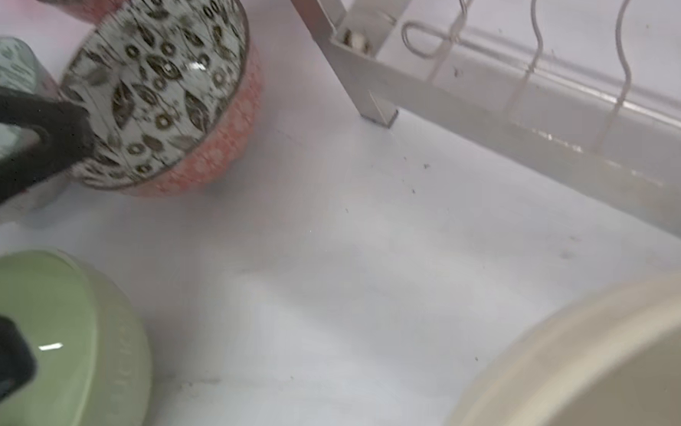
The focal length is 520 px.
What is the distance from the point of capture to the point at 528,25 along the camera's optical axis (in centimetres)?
25.5

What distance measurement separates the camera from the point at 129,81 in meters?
0.321

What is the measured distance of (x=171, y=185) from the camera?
0.843 feet

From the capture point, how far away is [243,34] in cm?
27.9

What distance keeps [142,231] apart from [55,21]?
0.722 feet

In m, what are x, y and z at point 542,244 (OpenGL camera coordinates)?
(0.090, -0.012, -0.216)

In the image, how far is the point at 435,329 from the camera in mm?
222

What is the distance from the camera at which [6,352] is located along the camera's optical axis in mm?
99

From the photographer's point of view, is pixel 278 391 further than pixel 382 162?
No

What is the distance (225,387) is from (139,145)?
5.63 inches

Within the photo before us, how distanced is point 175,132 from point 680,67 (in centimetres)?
27.1

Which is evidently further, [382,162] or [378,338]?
[382,162]

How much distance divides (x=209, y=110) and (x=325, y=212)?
10.1 cm

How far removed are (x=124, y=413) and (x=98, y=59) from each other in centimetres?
18.5

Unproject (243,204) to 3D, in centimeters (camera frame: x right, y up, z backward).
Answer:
(-5.1, 0.4, -29.4)

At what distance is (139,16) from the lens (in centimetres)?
30.8

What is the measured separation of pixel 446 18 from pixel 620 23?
0.295 ft

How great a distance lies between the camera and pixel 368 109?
265 millimetres

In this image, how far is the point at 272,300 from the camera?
263 mm

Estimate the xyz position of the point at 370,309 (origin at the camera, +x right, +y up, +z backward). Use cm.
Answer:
(1.5, -4.2, -23.9)
